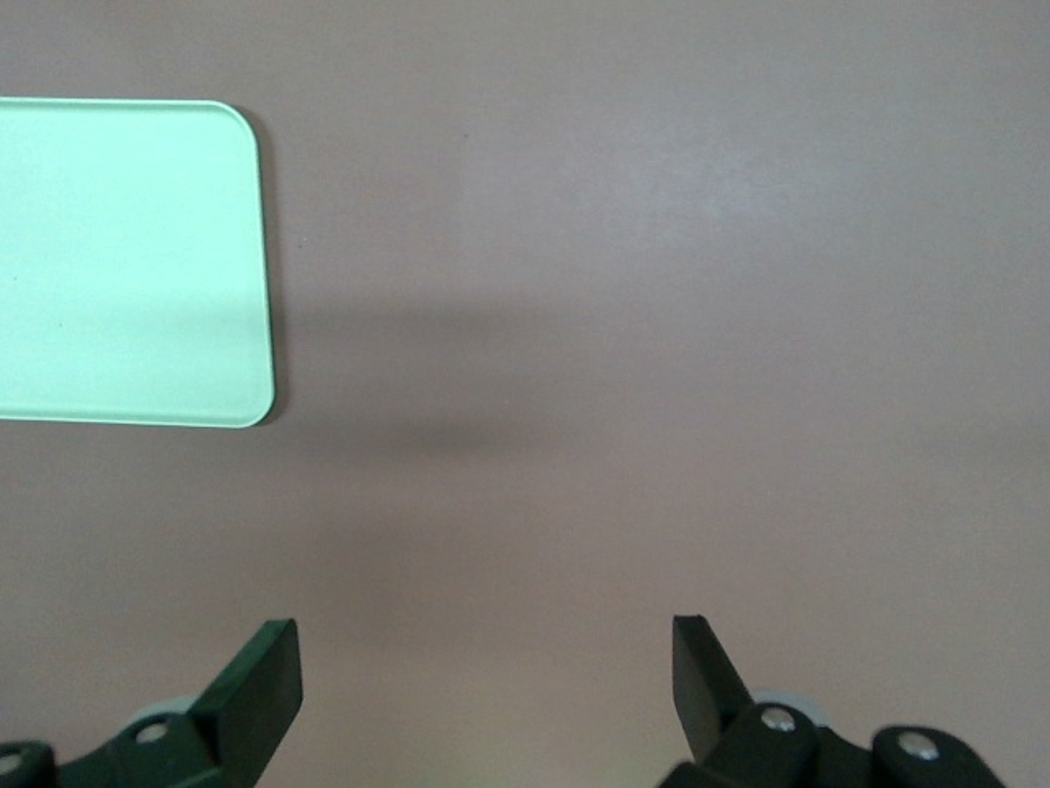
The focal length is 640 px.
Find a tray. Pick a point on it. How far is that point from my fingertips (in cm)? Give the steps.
Where the fingertips would meet: pixel (487, 627), depth: about 16.4 cm
Tray: pixel (136, 304), depth: about 53.9 cm
Forward = object depth - fingertip depth = 53.9 - 16.4 = 37.5 cm
Right of the fingertips: about -32.5 cm
Down from the fingertips: about -13.9 cm
Straight-line distance = sqrt(forward^2 + right^2 + down^2) = sqrt(37.5^2 + (-32.5)^2 + (-13.9)^2) = 51.5 cm
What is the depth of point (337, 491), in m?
0.575
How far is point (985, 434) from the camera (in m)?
0.524
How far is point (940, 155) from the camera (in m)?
0.475
